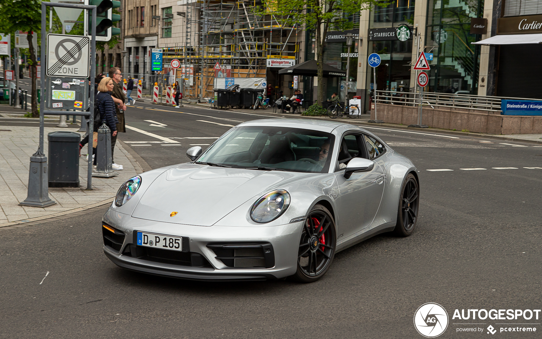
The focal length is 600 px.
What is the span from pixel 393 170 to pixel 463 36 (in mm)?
26581

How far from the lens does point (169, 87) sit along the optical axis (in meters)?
42.1

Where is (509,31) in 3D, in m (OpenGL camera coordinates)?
(11.44, 6.60, -28.69)

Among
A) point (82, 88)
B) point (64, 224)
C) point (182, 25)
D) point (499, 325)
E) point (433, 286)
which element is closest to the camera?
point (499, 325)

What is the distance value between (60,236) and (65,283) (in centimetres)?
172

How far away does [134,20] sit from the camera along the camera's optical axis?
73.6 m

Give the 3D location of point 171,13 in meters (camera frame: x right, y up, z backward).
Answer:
(-10.81, 16.88, -64.81)

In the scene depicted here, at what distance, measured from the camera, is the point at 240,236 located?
4.36 meters

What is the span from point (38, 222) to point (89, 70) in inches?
102

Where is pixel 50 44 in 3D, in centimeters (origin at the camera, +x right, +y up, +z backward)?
(-310, 176, -839)

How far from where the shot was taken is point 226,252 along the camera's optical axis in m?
4.39

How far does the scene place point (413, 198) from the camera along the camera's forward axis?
6941 mm

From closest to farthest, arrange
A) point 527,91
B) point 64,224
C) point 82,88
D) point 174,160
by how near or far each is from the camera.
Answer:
point 64,224, point 82,88, point 174,160, point 527,91

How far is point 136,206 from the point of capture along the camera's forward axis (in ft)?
15.7

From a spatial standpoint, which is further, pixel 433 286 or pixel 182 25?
pixel 182 25

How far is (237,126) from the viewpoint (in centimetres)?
625

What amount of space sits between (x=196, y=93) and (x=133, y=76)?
23.5 metres

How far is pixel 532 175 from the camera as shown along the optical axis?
1176cm

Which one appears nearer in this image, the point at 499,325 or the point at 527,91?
the point at 499,325

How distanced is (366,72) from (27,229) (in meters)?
32.3

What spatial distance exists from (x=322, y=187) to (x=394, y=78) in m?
31.2

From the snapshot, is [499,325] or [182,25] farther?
[182,25]

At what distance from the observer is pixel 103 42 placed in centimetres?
3522
